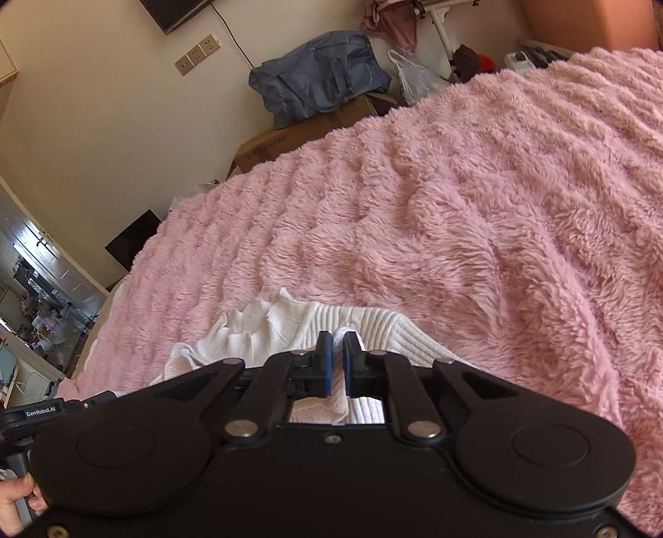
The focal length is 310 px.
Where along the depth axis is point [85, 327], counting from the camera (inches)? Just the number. 108.9
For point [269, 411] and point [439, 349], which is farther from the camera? point [439, 349]
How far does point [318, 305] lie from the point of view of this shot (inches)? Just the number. 11.4
